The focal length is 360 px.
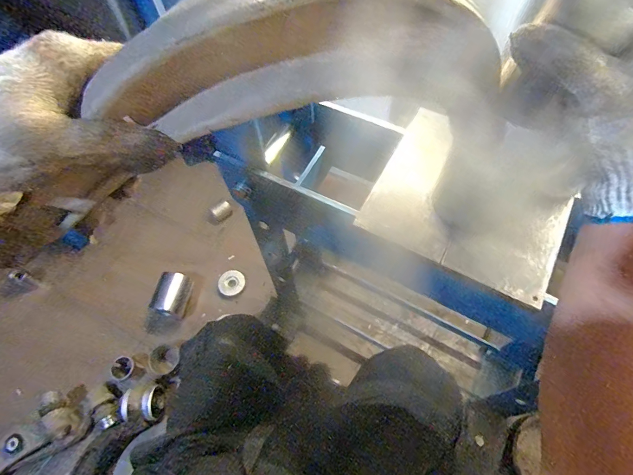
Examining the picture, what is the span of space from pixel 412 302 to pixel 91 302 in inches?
36.83

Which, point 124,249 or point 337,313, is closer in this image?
point 337,313

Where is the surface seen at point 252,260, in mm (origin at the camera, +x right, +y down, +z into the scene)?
(-184, 68, 1045)

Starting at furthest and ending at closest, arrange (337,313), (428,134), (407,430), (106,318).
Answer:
(106,318) > (337,313) > (407,430) > (428,134)

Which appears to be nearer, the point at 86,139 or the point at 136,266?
the point at 86,139

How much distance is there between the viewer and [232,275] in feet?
3.39

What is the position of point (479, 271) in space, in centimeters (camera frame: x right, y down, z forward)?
(16.4, 3.4, 36.5)

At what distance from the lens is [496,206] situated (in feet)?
1.28

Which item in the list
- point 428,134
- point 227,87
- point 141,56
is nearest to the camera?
point 141,56

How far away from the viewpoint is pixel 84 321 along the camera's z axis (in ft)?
3.54

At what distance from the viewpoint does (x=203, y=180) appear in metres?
1.16

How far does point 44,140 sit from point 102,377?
0.89 meters

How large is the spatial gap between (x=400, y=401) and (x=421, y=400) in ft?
0.11

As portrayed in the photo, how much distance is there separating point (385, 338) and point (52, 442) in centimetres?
80.6

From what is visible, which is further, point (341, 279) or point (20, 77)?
point (341, 279)

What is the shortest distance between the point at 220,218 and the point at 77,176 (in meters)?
0.92

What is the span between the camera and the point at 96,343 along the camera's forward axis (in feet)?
3.49

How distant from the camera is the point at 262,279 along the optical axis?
3.335 ft

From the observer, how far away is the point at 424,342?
918 mm

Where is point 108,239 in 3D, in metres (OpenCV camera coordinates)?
(-0.639, 0.005, 1.117)

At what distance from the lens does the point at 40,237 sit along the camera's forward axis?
276mm

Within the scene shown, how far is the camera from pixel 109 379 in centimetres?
88.3

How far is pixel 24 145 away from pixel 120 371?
2.922 feet
